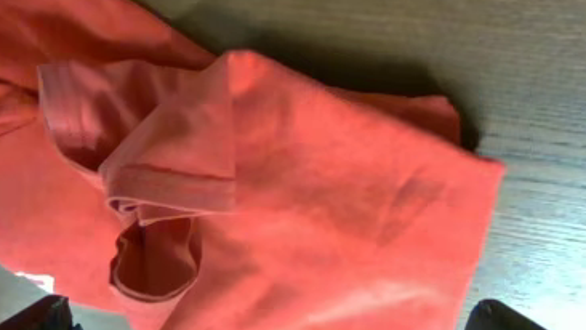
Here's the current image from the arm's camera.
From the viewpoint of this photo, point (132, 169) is 8.7 inches away.
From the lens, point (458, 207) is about 9.2 inches away.
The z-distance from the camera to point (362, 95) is 9.5 inches.
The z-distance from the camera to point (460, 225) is 9.3 inches.
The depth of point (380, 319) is 10.1 inches.
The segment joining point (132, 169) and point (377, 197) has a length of 4.3 inches.
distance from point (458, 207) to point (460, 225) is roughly 0.3 inches
